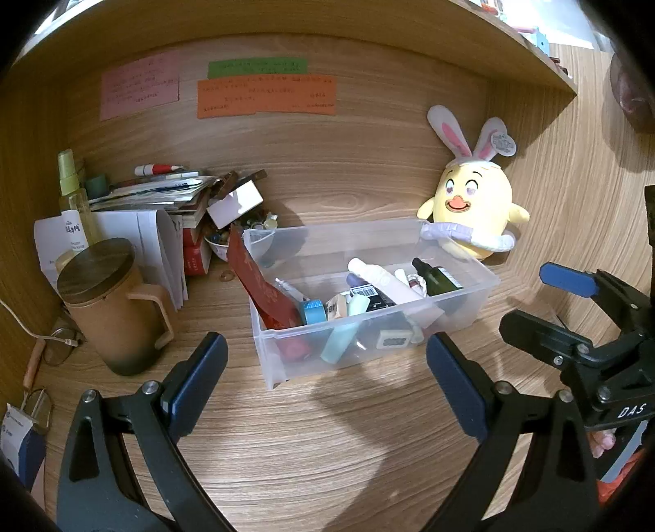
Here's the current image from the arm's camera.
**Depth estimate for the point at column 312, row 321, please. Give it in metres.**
0.227 m

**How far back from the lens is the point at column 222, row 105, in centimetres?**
29.0 cm

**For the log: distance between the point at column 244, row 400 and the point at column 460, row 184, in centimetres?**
41.6 cm

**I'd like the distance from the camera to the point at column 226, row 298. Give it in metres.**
0.299 m

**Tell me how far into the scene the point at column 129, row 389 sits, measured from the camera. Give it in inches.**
6.7 in

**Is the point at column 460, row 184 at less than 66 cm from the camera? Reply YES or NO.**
YES

